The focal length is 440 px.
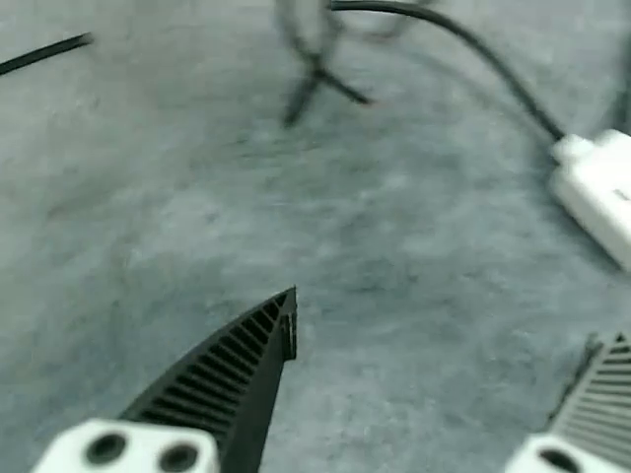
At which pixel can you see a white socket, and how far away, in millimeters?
(601,192), 160 millimeters

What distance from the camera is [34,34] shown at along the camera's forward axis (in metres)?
0.251

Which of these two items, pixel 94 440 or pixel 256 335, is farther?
pixel 256 335

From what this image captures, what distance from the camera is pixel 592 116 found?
0.588 ft

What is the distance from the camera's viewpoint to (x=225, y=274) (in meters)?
0.195

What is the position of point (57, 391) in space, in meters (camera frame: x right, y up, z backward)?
(-0.115, -0.069, -0.200)

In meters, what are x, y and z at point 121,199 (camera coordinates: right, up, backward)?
(-0.093, 0.018, -0.215)

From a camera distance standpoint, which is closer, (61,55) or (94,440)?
(94,440)

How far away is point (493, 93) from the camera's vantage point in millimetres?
190

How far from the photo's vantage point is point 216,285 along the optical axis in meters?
0.195

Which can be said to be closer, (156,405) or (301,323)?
(156,405)

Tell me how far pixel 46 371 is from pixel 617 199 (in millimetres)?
246

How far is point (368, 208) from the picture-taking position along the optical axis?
0.190 m

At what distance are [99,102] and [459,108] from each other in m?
0.178

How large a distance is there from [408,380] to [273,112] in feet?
0.432

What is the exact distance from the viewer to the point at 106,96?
0.230m

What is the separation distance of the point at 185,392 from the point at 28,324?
0.164 m

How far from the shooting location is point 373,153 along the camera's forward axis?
0.195m
